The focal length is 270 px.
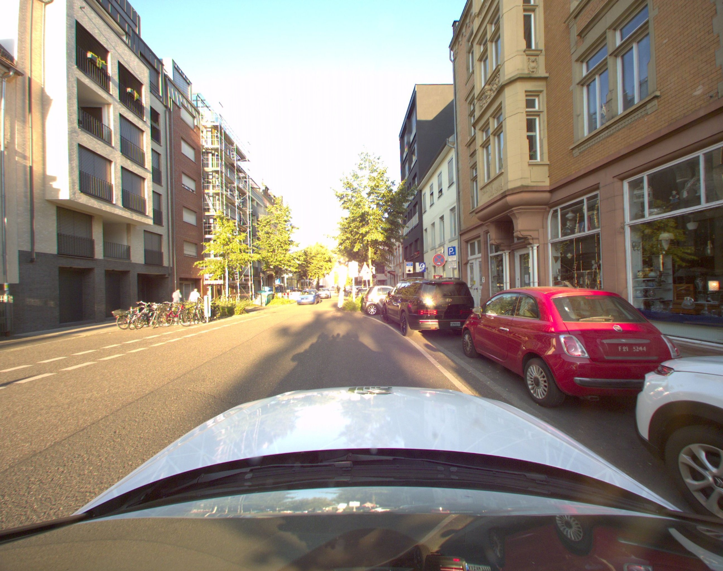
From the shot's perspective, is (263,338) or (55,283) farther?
(55,283)

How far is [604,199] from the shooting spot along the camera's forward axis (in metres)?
6.97

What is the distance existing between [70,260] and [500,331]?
18.7 m

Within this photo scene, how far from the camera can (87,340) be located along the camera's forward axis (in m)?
9.47

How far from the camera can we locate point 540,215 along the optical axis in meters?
9.20

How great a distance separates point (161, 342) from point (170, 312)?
16.2ft

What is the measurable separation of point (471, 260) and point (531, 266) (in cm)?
606

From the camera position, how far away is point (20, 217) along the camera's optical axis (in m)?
11.1

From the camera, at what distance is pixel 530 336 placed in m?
3.68

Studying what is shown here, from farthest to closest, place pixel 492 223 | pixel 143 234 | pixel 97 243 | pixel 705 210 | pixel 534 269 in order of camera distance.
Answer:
pixel 143 234, pixel 97 243, pixel 492 223, pixel 534 269, pixel 705 210

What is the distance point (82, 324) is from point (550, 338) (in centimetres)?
1931

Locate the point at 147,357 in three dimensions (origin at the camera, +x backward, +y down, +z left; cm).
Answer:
(-643, 171, 522)

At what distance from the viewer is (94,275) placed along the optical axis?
14238 millimetres

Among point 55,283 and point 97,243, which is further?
point 97,243

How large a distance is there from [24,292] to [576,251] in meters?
24.9

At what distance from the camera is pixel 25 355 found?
7.44m

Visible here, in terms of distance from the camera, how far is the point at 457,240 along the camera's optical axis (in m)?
16.8

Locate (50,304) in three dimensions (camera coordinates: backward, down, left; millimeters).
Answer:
(-12093, 894, 14126)

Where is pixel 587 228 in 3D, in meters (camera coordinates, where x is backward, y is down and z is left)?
(-7.70, -1.57, -6.30)

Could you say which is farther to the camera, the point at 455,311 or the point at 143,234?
the point at 143,234

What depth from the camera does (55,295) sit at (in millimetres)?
12331

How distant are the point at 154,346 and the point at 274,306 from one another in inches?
660

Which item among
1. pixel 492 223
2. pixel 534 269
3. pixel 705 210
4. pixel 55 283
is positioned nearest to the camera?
pixel 705 210
